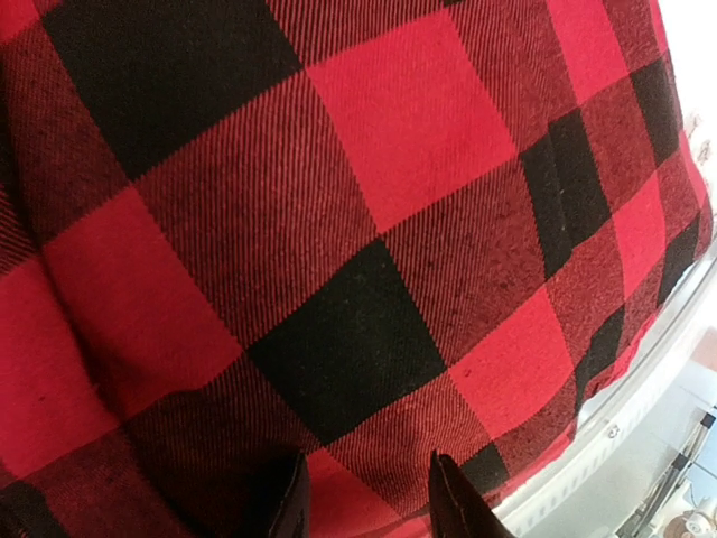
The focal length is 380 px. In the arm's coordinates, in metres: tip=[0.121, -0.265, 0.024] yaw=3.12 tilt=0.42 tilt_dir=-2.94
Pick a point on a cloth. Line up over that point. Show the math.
Cloth: pixel (364, 235)
Where the gripper would land: (367, 471)
Gap right in the image ≈ 0.003 m
Gap up in the image ≈ 0.063 m
Image right, in the arm's axes = (cos(yaw), sin(yaw)) = (cos(3.12), sin(3.12)) = (-1.000, 0.022)
Image up, in the arm's axes = (-sin(yaw), cos(yaw)) = (-0.022, -1.000)
Move = gap right * image right + gap up * image up = 0.003 * (-1.000, 0.022) + 0.063 * (-0.022, -1.000) = (-0.004, -0.063) m
New position = tip + move = (0.121, -0.265) + (-0.004, -0.063) = (0.117, -0.328) m
Distance to move = sqrt((-0.004)^2 + (-0.063)^2) = 0.063 m
Lined up to begin with (within 0.02 m)? 0.063 >= 0.02, so no
